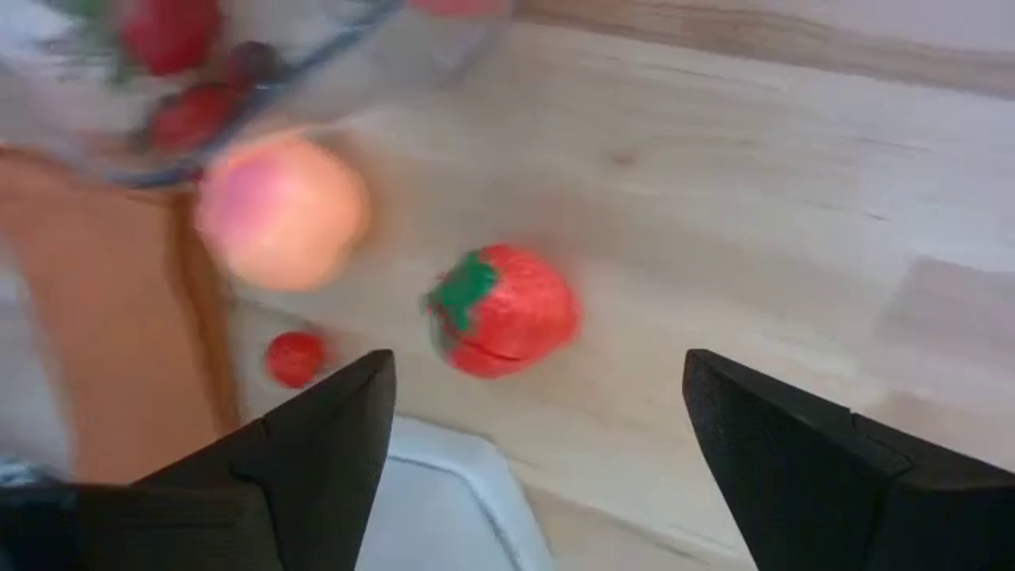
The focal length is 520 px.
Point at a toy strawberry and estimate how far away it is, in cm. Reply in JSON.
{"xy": [501, 302], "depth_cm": 15.3}
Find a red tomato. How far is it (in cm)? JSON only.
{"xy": [170, 29], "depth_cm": 17.8}
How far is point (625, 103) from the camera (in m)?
0.159
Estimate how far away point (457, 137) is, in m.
0.179
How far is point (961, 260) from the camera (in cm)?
14.6
